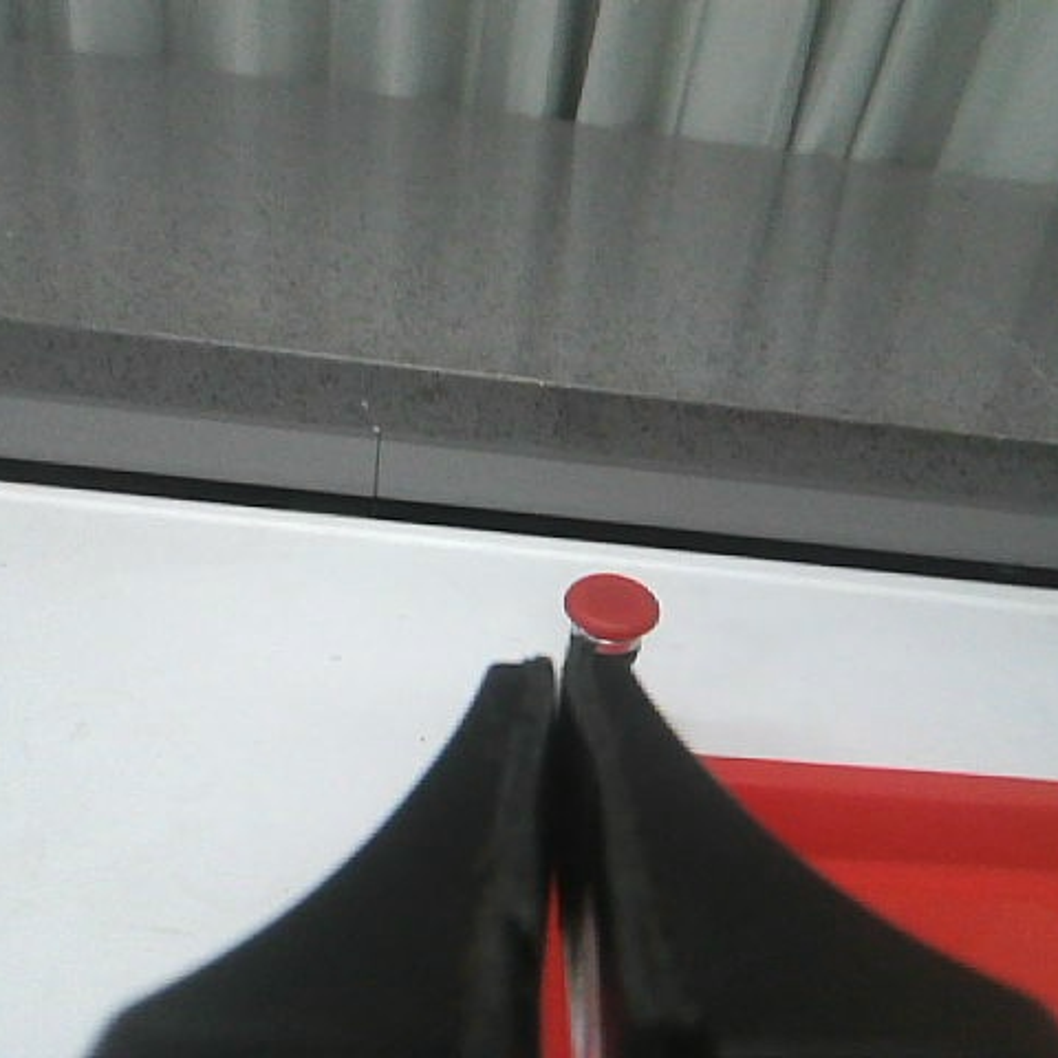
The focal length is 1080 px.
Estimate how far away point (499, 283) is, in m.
0.66
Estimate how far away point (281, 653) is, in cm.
49.2
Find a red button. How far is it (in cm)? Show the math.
Pixel: (613, 607)
Opposite edges: (565, 608), (657, 608)
Apparent size = 657 − 565 = 92 px
Actual size ≈ 3.7 cm
Distance = focal length × actual size ÷ apparent size = 1080 × 3.7 ÷ 92 = 43.4 cm
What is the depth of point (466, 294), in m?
0.64
